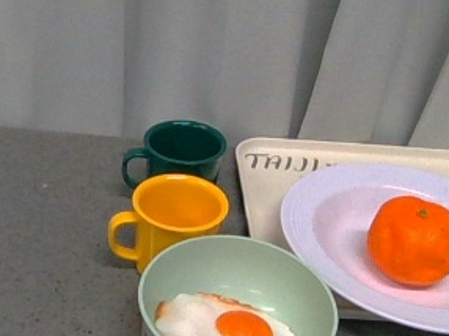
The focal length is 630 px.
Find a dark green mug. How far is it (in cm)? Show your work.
Pixel: (181, 146)
Opposite edges: (125, 156), (225, 148)
Span in the image = sqrt((225 - 125)**2 + (156 - 148)**2) = 100 px
True span ~ 9.3 cm
Depth = focal length * true span / span in the image = 630 * 9.3 / 100 = 58.6 cm
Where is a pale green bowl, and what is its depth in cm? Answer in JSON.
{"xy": [244, 269], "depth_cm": 47.4}
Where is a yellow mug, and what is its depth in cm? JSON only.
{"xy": [178, 206], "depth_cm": 52.3}
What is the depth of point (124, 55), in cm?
67.3
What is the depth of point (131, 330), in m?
0.469
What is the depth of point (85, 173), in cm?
65.6
